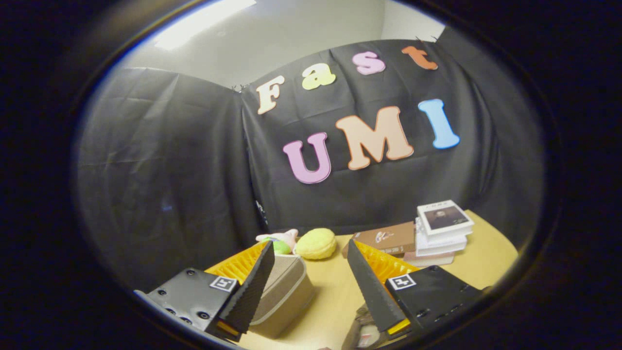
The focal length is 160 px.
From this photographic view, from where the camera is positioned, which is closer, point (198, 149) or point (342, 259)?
point (342, 259)

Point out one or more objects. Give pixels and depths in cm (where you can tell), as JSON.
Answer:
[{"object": "plush toys", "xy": [303, 243], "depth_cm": 57.2}, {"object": "tabletop", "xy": [336, 287], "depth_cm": 36.4}, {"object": "shoe", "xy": [361, 330]}, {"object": "storage box", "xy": [284, 292], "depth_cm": 24.3}]

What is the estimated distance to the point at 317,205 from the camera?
96.3 centimetres

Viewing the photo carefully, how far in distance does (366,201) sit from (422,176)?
345mm

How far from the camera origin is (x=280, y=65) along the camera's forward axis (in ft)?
3.345

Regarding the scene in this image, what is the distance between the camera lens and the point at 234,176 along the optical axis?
96.9cm

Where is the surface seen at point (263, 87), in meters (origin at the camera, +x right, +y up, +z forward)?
(-0.444, 0.919, 1.095)

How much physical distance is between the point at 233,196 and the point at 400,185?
974mm

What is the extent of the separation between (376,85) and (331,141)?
19.52 inches

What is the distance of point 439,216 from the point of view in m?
0.414

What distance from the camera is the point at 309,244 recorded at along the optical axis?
1.834 ft

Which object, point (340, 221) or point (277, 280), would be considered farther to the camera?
point (340, 221)

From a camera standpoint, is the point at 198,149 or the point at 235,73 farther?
the point at 235,73

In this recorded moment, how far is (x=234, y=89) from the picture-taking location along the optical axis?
121.9cm

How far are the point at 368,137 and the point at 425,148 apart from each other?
32.2cm

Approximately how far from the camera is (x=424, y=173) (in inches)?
26.73

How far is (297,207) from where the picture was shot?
1.027m

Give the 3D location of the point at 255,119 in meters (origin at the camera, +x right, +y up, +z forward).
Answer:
(-0.478, 0.574, 1.143)
